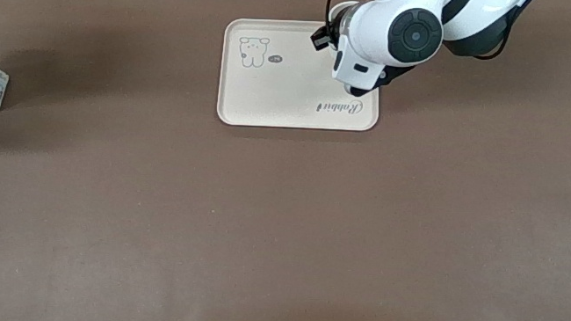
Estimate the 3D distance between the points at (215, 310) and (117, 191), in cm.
27.7
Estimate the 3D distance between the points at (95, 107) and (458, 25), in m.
0.707
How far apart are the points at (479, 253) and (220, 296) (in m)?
0.454
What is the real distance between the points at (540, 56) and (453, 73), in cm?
17.3
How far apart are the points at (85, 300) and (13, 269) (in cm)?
14.2
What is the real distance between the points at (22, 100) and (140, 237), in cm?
36.2
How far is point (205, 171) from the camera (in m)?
1.073
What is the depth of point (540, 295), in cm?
98.4
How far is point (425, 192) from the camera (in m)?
1.053
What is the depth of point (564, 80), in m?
1.120
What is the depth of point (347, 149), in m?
1.080
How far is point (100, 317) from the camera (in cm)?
98.6
